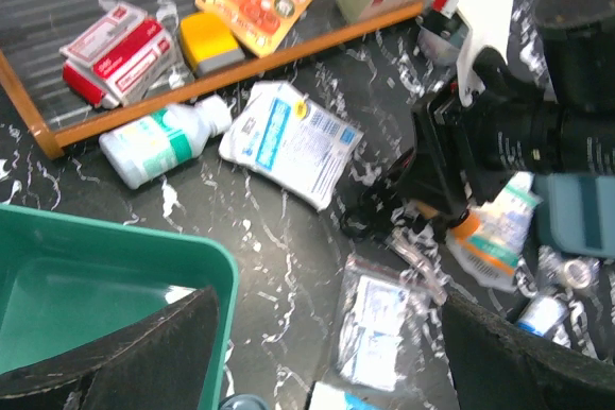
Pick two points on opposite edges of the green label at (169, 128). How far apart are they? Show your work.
Actual size ≈ 4.2 cm
Edges: (159, 110), (187, 159)
Size in pixels = √((187 − 159)² + (159 − 110)²) = 56 px
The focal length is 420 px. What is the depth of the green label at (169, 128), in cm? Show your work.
Depth = focal length × actual size / size in pixels = 420 × 4.2 / 56 = 31.5 cm
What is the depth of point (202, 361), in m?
0.135
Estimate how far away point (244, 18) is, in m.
0.389
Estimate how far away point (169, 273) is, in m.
0.326
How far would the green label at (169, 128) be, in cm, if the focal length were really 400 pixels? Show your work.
Depth = focal length × actual size / size in pixels = 400 × 4.2 / 56 = 30.0 cm
